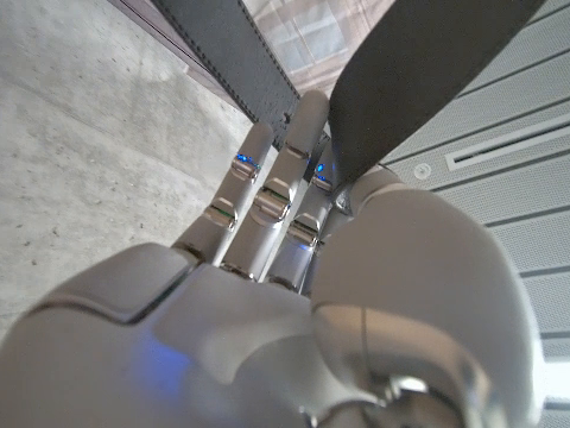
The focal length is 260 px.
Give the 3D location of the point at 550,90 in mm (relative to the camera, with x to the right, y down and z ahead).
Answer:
(1099, -469, 1101)

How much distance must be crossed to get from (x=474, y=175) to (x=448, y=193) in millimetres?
122

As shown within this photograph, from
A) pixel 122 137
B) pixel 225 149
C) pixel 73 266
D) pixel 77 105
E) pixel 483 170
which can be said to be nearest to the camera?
pixel 73 266

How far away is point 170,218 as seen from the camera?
27.08 inches

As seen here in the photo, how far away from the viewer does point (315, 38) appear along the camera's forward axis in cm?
61.8

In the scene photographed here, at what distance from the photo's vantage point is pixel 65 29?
22.75 inches

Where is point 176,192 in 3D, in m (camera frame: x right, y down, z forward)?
(-0.297, -0.054, 0.726)

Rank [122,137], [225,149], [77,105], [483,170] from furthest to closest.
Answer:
[483,170] > [225,149] > [122,137] > [77,105]

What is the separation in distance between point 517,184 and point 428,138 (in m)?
0.41

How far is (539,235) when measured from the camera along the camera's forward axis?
1.00 metres

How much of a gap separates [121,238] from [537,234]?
4.584ft

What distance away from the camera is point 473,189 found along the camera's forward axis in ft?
3.78

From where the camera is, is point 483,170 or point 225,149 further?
point 483,170

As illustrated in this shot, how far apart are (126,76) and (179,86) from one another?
18.1cm

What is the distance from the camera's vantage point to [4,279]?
40.8cm

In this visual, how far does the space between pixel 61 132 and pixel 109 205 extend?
0.15 m

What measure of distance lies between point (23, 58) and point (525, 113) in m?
1.63

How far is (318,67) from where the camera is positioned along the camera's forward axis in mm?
676

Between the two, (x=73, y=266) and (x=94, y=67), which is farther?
(x=94, y=67)

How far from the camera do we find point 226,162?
0.95 meters

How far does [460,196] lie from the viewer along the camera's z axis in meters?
1.17

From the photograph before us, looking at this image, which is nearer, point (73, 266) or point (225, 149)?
point (73, 266)

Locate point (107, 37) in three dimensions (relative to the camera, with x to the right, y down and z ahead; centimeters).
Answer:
(-42.9, -39.3, 65.7)
